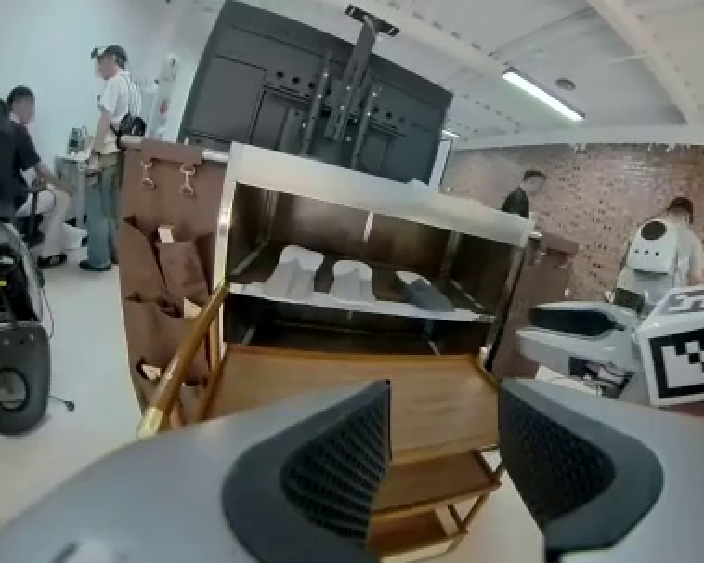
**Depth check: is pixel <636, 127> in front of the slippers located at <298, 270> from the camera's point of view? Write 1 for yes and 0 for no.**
0

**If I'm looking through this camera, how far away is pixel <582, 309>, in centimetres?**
about 22.5 centimetres

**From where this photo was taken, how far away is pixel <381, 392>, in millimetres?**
about 110 millimetres

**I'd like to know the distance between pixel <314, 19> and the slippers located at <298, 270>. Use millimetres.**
about 3694 millimetres

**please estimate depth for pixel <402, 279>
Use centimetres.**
about 85.5 centimetres

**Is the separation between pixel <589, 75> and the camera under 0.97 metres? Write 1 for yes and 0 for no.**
0

